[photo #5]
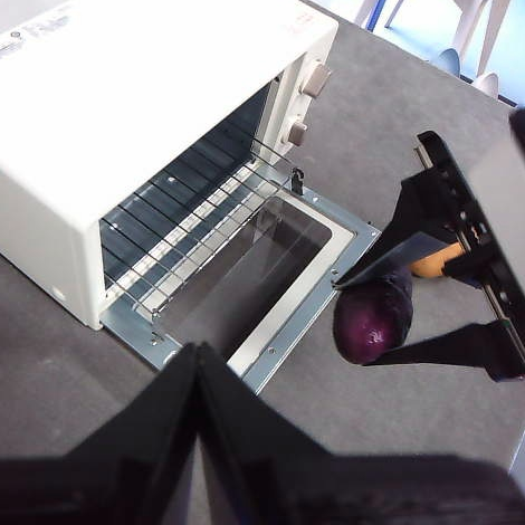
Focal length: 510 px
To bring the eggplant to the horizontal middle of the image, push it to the left.
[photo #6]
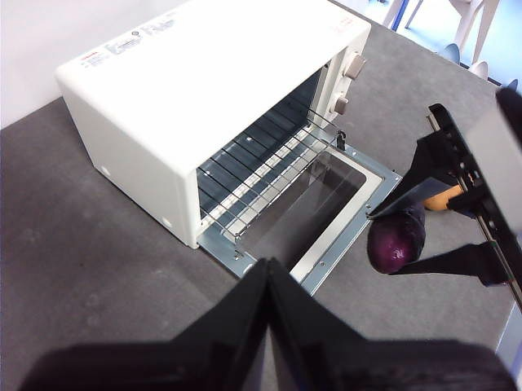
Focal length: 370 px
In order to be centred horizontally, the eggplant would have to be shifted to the left.
